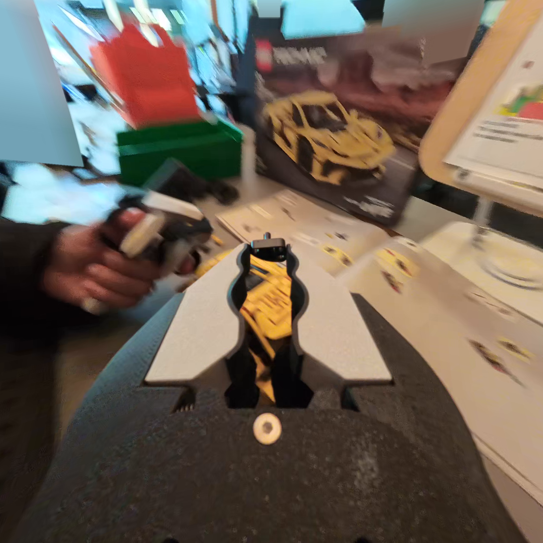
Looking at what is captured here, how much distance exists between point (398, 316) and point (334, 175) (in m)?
0.308

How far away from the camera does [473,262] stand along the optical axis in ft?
1.167

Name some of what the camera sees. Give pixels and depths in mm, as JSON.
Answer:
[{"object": "red bag", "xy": [146, 73], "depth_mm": 805}, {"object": "green bin", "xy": [179, 149], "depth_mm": 490}, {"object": "yellow lego car", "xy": [270, 305], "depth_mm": 219}, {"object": "stand", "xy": [485, 102], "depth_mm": 264}, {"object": "lego box", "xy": [338, 132], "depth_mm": 416}]

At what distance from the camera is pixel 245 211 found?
46.5cm

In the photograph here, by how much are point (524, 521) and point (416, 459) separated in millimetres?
242

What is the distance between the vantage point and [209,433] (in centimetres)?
4.9

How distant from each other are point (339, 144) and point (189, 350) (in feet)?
1.524

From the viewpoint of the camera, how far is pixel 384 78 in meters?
0.334

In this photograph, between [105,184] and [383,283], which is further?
[105,184]

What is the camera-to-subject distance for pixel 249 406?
7.90 inches

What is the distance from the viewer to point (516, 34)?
24.2 centimetres

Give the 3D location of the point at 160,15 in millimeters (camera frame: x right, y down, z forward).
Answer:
(-1925, -4440, 3950)

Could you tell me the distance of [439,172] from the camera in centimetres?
30.3

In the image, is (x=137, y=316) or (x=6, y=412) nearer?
(x=6, y=412)

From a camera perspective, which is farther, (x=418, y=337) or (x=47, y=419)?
(x=418, y=337)

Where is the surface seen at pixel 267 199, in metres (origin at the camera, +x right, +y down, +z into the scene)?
(-0.008, -0.161, 0.506)

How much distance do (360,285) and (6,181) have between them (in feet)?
2.885

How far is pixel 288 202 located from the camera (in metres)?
0.497
